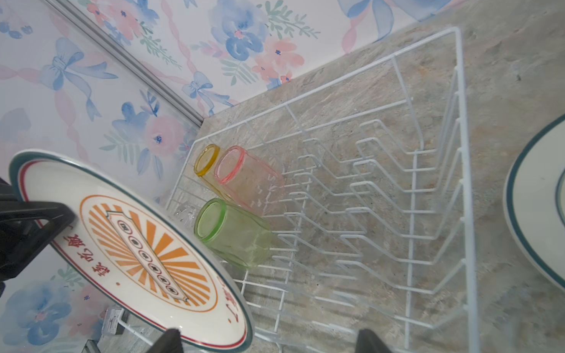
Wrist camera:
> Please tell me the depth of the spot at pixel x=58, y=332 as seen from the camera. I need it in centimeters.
From the lens, the spot at pixel x=58, y=332 is about 61.6 centimeters away.
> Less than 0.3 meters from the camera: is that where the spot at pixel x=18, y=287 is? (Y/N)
N.
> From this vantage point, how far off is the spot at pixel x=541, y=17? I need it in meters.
Relative to the camera, the spot at pixel x=541, y=17 sits at a depth of 0.331 meters.
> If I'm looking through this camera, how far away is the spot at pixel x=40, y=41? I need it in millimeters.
Looking through the camera, the spot at pixel x=40, y=41 is about 656 millimeters away.
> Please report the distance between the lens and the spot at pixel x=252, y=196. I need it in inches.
The camera sees the spot at pixel x=252, y=196 at a depth of 15.8 inches.
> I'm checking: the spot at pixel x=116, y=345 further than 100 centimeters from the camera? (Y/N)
N.
